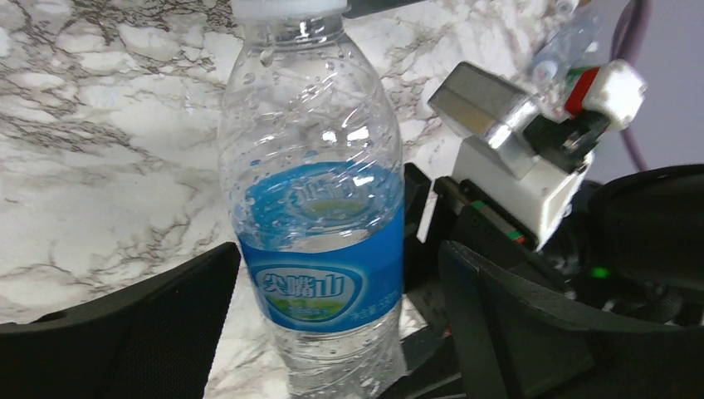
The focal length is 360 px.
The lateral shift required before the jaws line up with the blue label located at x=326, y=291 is 0.003 m left.
